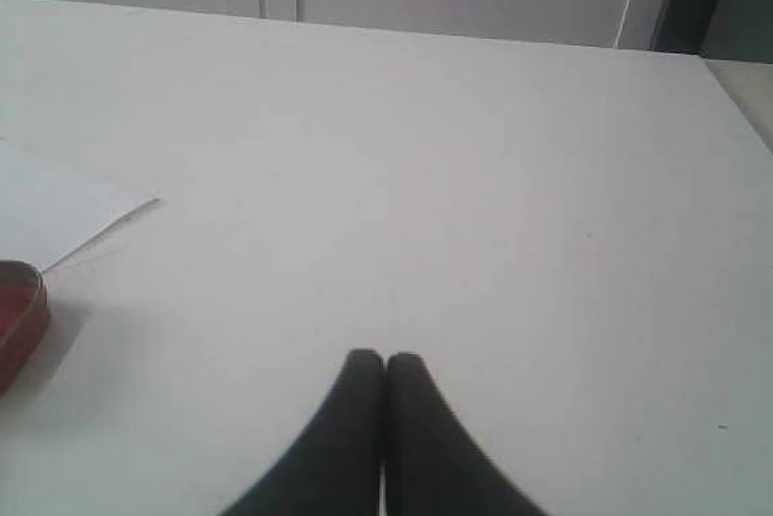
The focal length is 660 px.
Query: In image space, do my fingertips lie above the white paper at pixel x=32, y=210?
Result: No.
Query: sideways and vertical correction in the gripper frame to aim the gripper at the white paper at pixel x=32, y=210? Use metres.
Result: Left: 0.229 metres / down: 0.075 metres.
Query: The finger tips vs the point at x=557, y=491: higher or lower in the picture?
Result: Higher.
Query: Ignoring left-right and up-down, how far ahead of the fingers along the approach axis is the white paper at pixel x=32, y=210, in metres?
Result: 0.314 metres.
